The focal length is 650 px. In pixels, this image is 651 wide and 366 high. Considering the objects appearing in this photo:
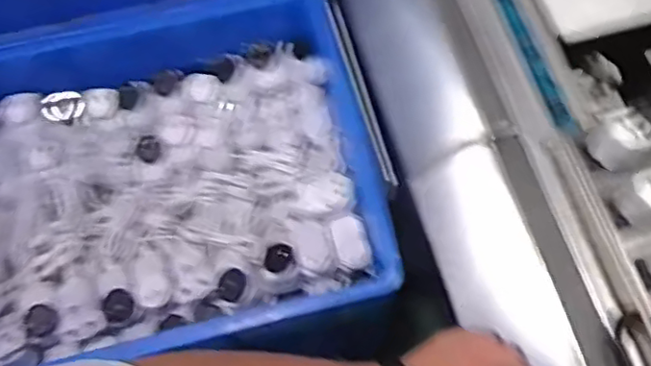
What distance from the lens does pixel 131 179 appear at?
85.8cm

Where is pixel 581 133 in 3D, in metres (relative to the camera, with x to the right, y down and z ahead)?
(0.252, -0.049, 0.629)

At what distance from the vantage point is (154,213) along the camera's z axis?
32.11 inches

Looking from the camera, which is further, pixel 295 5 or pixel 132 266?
pixel 295 5

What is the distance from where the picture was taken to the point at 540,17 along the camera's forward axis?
74.0 centimetres

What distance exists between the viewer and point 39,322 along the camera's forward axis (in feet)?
2.442

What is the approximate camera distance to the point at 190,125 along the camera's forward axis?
2.737 ft

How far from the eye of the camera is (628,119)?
576mm

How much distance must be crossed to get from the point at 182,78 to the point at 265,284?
1.007 feet

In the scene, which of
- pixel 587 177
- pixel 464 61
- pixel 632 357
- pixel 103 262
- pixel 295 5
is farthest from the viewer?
pixel 295 5

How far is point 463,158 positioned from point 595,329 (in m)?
0.226

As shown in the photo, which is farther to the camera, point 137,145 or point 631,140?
point 137,145

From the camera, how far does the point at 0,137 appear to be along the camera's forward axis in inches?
33.08

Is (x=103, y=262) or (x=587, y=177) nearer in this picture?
(x=587, y=177)

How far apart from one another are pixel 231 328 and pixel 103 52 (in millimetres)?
425

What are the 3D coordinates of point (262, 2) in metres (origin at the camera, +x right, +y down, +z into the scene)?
(-0.083, -0.241, 0.857)

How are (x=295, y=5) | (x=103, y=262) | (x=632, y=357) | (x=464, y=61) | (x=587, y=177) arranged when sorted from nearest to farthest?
1. (x=632, y=357)
2. (x=587, y=177)
3. (x=464, y=61)
4. (x=103, y=262)
5. (x=295, y=5)

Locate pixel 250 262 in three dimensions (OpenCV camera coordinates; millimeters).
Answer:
(-87, 92, 758)

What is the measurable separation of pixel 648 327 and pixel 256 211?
45.8 centimetres

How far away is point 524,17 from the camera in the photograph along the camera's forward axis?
2.410 ft

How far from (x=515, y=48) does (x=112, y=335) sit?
1.851 ft

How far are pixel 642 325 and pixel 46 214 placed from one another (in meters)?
0.677

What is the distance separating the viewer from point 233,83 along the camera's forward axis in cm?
84.9
